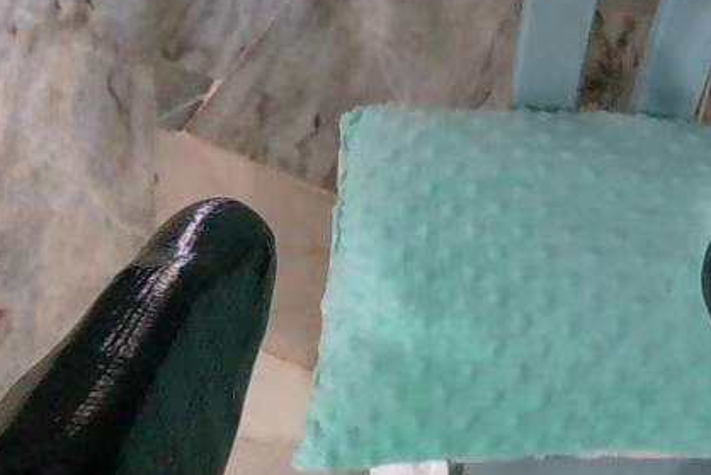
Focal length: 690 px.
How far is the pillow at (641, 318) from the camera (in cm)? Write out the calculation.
Actual size ≈ 21.6 cm
Edge pixels: (641, 116), (641, 453)
Size in pixels = 453 - 116 = 337 px
Depth = focal length × actual size / size in pixels = 690 × 21.6 / 337 = 44.2 cm
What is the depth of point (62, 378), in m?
0.063
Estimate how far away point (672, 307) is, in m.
0.401
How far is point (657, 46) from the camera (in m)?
0.470
